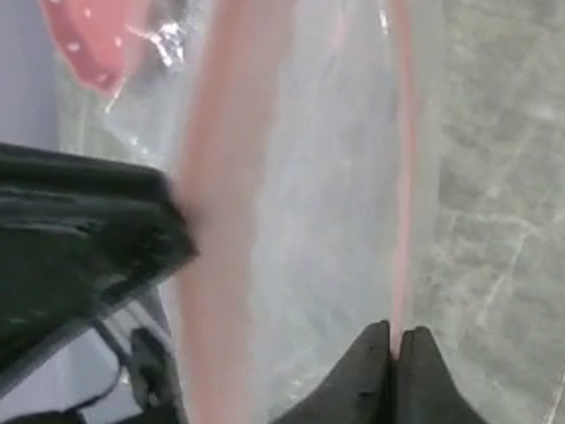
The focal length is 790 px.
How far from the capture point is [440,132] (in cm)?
29.8

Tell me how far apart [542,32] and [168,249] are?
0.537 ft

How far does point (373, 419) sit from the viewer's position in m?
0.10

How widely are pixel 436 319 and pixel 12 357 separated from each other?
0.690 ft

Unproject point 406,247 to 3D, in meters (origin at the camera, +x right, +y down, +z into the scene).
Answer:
(0.053, 0.015, 0.331)

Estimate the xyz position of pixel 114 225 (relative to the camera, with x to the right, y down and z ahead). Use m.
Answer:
(-0.026, 0.002, 0.132)

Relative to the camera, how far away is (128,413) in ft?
2.12

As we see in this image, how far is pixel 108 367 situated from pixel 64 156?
1.845 feet

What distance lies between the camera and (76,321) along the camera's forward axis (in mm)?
141

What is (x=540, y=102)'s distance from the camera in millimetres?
253

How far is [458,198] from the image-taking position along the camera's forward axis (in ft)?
0.97

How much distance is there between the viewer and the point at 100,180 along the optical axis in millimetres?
135

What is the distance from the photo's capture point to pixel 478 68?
0.27 metres

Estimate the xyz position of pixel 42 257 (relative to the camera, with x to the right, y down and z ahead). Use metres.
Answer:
(-0.037, 0.007, 0.132)

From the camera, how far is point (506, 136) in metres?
0.27

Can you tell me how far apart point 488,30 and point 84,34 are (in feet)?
1.15
